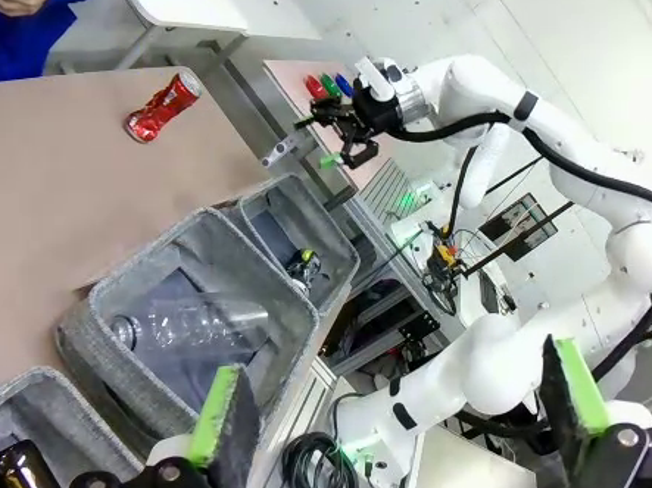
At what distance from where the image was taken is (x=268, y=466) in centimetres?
82.2

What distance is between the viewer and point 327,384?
1088mm

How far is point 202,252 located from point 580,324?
0.59 meters

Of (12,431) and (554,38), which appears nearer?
(12,431)

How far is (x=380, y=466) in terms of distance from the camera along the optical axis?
974 mm

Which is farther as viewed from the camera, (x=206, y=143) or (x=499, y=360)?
(x=206, y=143)

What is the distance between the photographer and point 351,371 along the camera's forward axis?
2211mm

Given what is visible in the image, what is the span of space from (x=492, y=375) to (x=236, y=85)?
3.07 meters

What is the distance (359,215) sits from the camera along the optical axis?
1.96 metres

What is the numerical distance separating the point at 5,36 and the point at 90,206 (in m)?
0.32

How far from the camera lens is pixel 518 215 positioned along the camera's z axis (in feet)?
8.40

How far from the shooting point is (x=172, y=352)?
61.2cm

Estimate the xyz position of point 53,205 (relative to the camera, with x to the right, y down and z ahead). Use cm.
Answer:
(-32.7, -4.4, 58.2)

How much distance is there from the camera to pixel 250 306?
73.2cm

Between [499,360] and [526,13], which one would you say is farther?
[526,13]

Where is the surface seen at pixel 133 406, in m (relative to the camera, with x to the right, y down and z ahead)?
(-0.183, 0.153, 0.467)

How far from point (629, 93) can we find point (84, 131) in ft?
9.71
